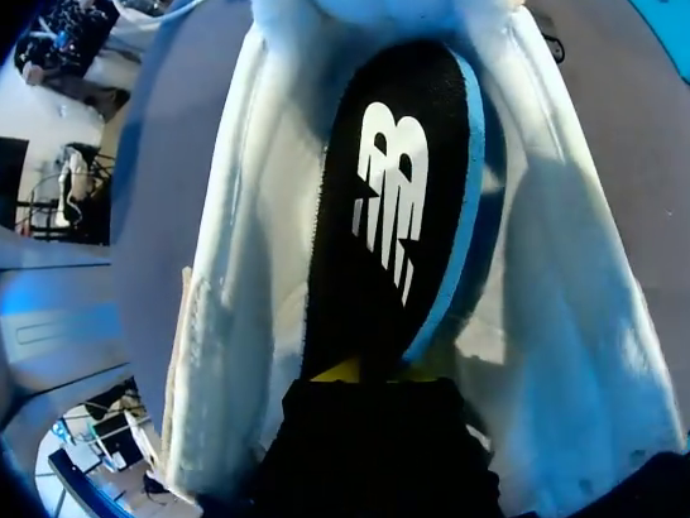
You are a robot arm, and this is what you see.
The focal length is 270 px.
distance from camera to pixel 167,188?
0.174 m.
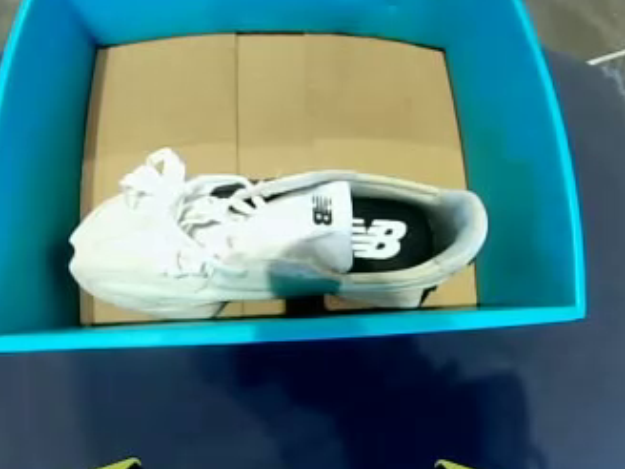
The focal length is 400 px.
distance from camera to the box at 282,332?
0.186 m.
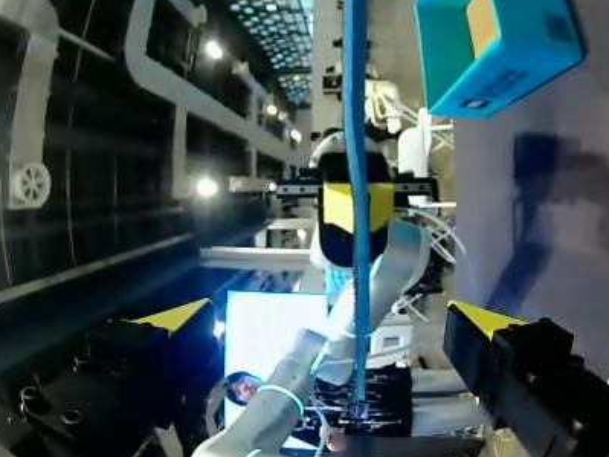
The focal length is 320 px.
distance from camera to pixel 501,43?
0.276 m.
